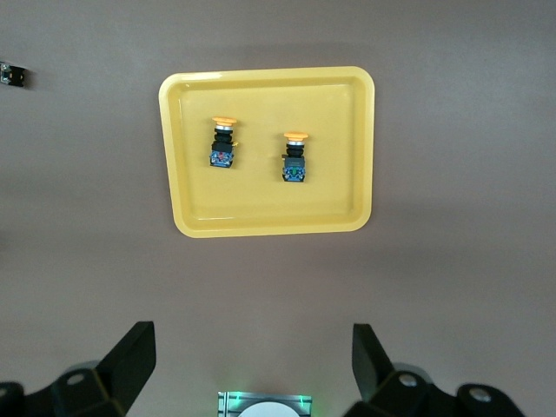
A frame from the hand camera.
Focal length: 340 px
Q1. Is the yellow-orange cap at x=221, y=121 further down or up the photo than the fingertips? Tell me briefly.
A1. In the photo, the yellow-orange cap at x=221, y=121 appears further up.

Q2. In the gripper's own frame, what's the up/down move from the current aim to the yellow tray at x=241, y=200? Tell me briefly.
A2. 0.027 m up in the tool frame.

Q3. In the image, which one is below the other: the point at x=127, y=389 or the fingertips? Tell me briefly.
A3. The point at x=127, y=389 appears below the fingertips in the image.

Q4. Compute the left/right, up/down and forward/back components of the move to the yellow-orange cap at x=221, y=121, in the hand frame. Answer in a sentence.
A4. 0.077 m left, 0.155 m up and 0.379 m forward to get there.

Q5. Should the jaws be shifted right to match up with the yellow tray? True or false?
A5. False

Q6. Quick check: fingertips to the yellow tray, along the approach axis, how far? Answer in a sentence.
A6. The yellow tray is 0.432 m ahead.

